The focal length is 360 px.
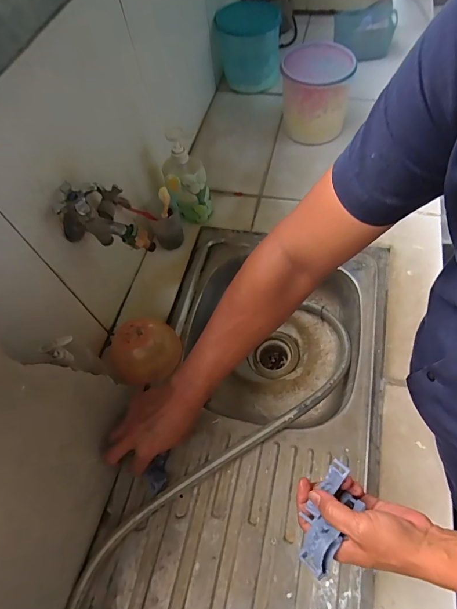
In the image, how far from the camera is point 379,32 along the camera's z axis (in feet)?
3.306

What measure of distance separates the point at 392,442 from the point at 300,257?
0.351 m

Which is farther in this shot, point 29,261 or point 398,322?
point 398,322

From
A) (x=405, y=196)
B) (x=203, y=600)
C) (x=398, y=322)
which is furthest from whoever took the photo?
(x=398, y=322)

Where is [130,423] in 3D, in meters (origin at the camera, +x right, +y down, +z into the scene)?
(-0.133, 0.165, 0.502)

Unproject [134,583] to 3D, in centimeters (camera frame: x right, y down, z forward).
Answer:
(-13.0, 39.2, 49.7)

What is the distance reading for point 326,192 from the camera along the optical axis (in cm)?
35.5

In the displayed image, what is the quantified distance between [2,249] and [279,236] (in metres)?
0.320

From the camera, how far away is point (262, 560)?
488 mm

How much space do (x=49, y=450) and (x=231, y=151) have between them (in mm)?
774

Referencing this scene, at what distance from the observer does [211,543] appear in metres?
0.507

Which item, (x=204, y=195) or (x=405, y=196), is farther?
(x=204, y=195)

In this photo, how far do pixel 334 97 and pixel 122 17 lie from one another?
0.440m

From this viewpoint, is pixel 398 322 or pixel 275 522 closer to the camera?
pixel 275 522

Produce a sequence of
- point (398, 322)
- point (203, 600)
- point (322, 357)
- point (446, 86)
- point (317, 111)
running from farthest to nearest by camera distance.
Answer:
point (317, 111) > point (322, 357) > point (398, 322) > point (203, 600) > point (446, 86)

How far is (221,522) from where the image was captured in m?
0.520

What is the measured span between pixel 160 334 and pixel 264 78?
82.5cm

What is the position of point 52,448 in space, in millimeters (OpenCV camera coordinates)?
(-217, 180, 458)

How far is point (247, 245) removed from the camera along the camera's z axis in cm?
79.3

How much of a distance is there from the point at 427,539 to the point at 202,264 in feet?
1.965

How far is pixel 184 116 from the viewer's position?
1.141 m

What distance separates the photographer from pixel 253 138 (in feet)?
3.180

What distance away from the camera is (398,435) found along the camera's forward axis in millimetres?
541
